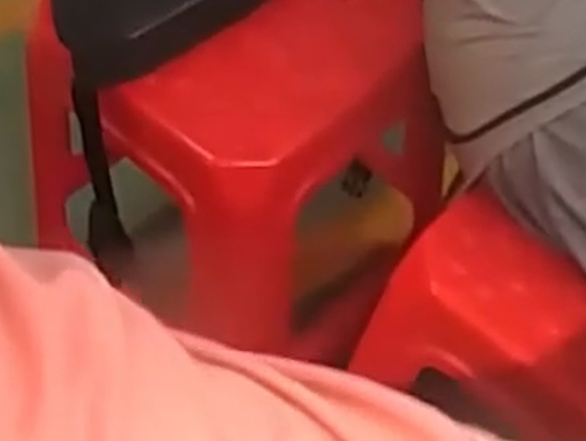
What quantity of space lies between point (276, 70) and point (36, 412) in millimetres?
746

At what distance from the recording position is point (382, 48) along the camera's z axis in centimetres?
92.6

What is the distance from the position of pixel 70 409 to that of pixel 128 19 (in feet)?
2.277

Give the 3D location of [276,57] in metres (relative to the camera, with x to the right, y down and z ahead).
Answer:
(-0.014, -0.137, 0.904)

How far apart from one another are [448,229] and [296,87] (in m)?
0.193

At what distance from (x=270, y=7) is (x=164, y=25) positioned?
0.103 metres

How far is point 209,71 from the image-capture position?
88.7 centimetres

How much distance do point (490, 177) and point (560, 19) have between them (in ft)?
0.429

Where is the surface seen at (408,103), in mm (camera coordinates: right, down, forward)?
(101, -102, 931)

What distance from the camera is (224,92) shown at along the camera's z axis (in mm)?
889

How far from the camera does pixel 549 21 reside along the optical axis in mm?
688

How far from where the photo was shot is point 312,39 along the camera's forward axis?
91.3 cm

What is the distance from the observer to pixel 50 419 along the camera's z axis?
0.177 meters

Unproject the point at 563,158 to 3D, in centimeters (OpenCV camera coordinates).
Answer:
(17.6, -4.0, 69.1)

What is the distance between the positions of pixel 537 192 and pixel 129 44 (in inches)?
13.38

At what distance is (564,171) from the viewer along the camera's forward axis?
2.264ft

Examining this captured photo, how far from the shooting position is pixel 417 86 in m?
0.929

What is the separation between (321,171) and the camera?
3.053 ft
